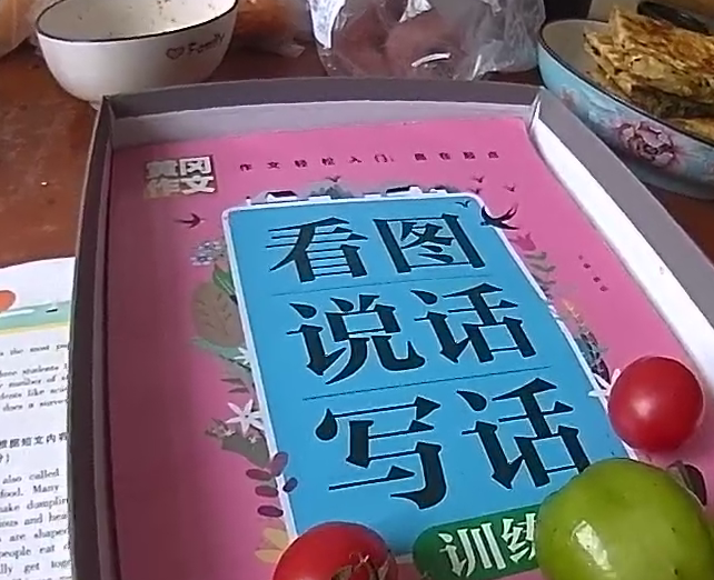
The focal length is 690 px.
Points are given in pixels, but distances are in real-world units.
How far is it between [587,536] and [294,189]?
8.00 inches

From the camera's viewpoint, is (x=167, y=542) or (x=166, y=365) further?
(x=166, y=365)

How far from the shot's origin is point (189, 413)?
0.204 m

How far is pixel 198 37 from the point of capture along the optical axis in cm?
33.7

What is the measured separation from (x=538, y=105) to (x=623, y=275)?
0.121 meters

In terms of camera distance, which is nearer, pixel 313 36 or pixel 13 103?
pixel 13 103

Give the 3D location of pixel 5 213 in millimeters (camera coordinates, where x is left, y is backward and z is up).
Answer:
(166, -296, 43)

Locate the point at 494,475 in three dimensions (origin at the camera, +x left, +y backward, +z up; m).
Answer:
(-0.041, -0.198, -0.055)

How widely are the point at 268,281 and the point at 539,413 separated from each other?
10.9 centimetres

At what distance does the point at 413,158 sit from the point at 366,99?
0.040m

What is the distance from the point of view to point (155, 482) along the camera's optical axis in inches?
7.23

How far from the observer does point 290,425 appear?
0.205 meters

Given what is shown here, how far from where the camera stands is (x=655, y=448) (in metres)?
0.200

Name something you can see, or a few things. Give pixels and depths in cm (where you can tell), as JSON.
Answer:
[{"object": "white bowl", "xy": [135, 31]}, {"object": "grey tray", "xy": [85, 365], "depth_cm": 19.1}]

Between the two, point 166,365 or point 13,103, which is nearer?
point 166,365

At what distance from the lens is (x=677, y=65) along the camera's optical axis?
34.7cm

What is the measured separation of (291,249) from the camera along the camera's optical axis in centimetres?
27.1

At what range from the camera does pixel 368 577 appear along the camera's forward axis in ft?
0.471
